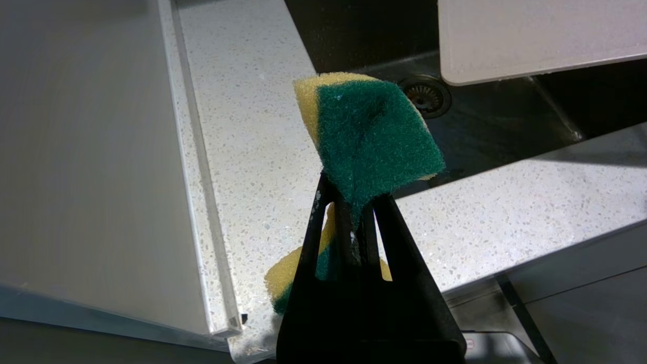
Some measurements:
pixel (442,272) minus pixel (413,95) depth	-42.4 centimetres
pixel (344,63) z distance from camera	72.4 centimetres
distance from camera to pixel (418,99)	72.1 centimetres
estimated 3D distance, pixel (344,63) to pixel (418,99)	17.3 centimetres
